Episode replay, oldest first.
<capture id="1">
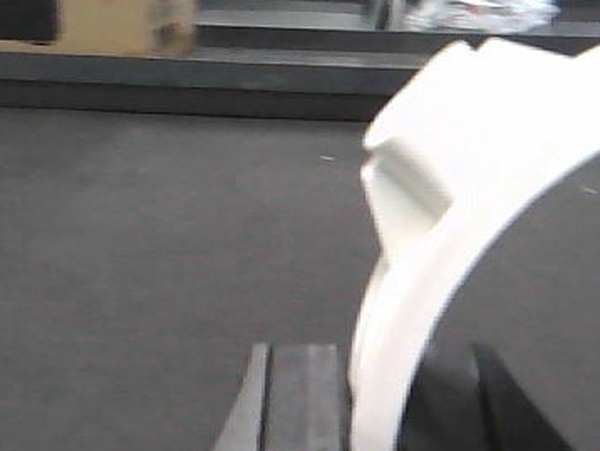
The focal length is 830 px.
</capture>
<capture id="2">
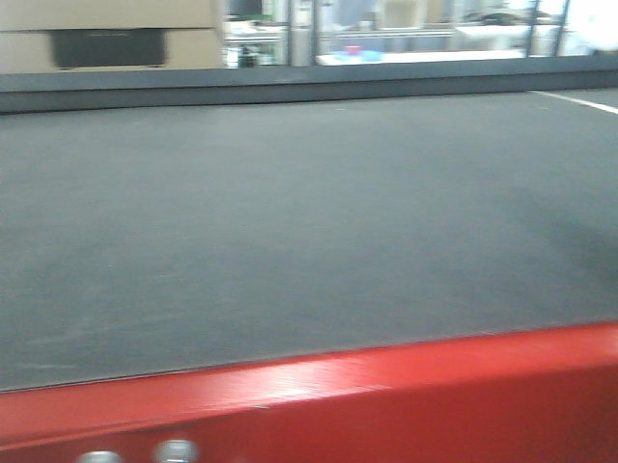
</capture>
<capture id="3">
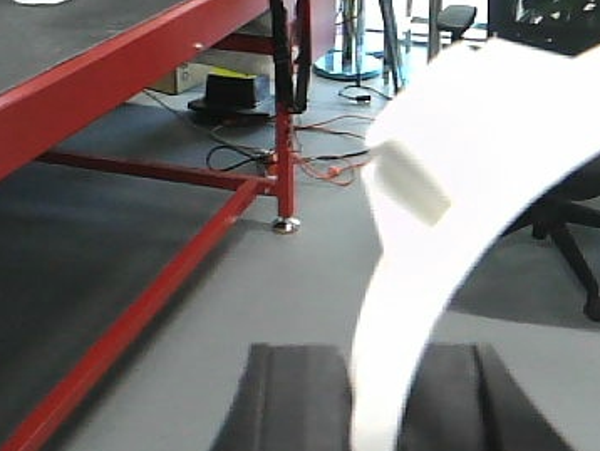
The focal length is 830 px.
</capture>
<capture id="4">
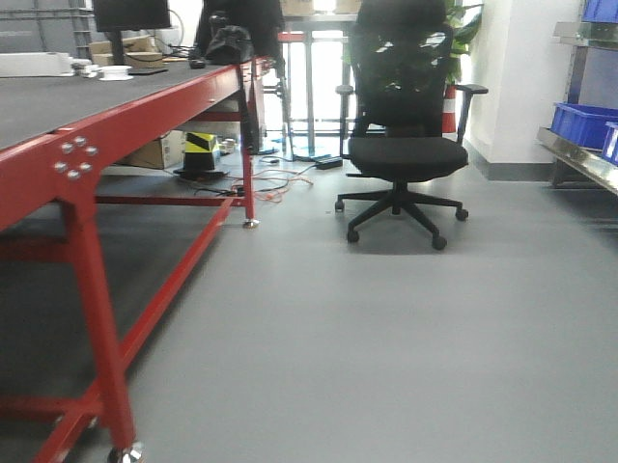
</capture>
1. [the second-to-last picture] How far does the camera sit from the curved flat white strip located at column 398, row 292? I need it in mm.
88 millimetres from the camera.
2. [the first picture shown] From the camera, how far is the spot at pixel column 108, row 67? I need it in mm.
Somewhere near 1059 millimetres.
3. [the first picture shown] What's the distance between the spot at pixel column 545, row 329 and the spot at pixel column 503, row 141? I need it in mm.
About 636 millimetres, straight-line.
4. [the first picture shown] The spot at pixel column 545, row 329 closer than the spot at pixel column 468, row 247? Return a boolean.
False
